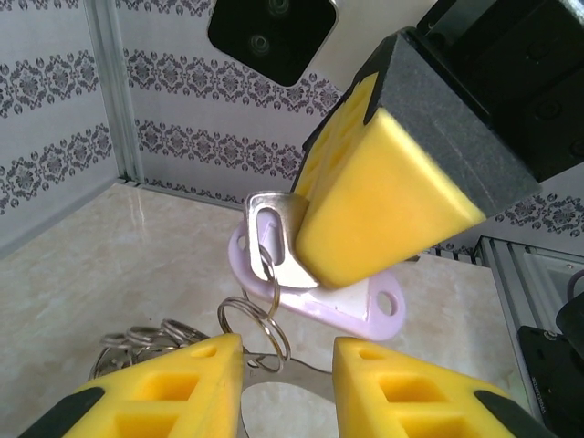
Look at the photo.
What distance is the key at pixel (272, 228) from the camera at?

0.085 meters

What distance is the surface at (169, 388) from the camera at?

0.073 meters

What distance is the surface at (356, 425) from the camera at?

0.068 meters

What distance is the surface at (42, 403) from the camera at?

0.351 meters

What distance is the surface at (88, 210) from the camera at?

0.634 meters

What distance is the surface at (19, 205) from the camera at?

0.573 meters

